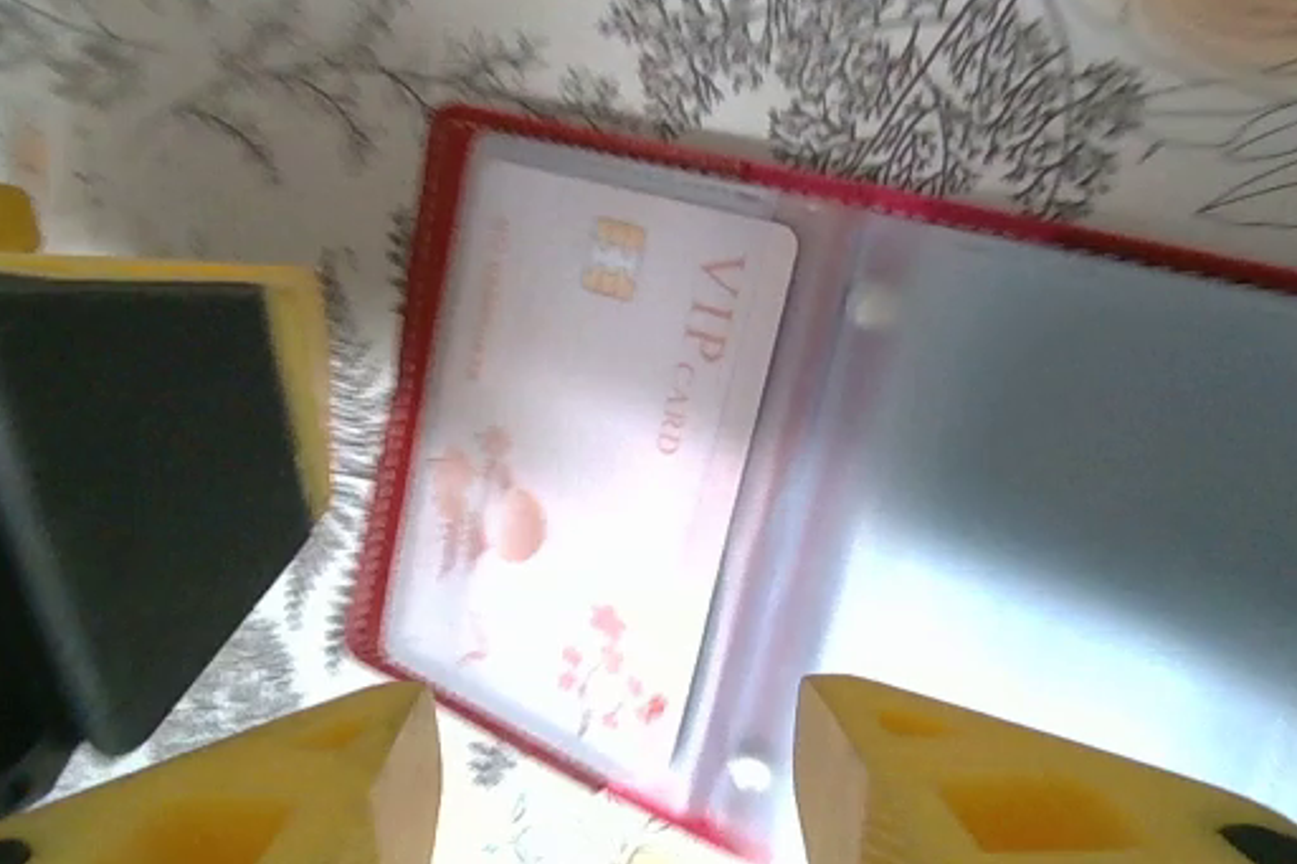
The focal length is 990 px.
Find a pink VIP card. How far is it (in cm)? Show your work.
Pixel: (611, 315)
Edges: (515, 725), (638, 192)
Size in the image = sqrt((638 - 515)^2 + (725 - 192)^2) = 547 px
Physical size ≈ 9.4 cm
Distance from the camera = focal length * physical size / size in the image = 990 * 9.4 / 547 = 17.0 cm
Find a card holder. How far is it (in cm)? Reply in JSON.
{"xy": [1062, 475], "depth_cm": 12.9}
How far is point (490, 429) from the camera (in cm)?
17.3
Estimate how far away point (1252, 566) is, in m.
0.119
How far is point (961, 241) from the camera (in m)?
0.134
